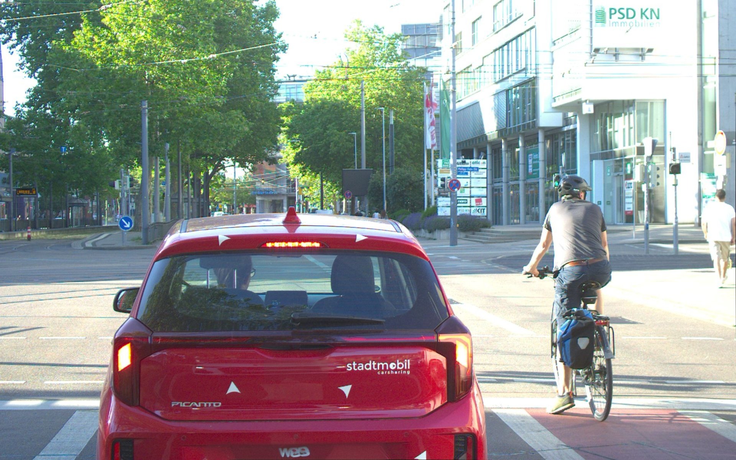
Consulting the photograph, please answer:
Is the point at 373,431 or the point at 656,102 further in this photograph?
the point at 656,102

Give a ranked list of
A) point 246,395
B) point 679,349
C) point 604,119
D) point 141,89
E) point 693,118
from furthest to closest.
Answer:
point 604,119 > point 693,118 > point 141,89 > point 679,349 > point 246,395

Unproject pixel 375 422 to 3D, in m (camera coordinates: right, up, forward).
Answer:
(0.04, -0.76, 5.12)

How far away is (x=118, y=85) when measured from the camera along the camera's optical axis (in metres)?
63.3

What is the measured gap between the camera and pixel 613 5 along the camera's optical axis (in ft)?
217

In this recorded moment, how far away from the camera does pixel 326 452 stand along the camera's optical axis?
201 inches

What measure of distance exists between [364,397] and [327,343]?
254mm

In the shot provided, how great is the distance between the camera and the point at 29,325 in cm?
1699

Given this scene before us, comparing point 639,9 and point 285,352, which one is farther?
point 639,9

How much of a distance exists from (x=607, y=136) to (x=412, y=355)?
235 ft

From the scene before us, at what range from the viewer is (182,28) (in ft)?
224

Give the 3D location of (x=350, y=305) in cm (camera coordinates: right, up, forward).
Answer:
(-6, -32, 534)

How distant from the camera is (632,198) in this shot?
69.9 metres

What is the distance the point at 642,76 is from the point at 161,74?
24.2 meters

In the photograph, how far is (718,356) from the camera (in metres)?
14.2

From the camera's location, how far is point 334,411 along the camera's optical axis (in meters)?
5.11

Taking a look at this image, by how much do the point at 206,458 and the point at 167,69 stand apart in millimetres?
57685

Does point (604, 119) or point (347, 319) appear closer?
point (347, 319)

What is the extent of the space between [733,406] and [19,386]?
597 cm

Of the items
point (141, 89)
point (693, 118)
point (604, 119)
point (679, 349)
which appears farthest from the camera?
point (604, 119)

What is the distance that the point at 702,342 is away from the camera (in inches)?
618

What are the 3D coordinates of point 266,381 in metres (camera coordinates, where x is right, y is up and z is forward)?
(-0.38, -0.60, 5.06)

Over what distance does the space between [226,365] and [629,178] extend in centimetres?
6746
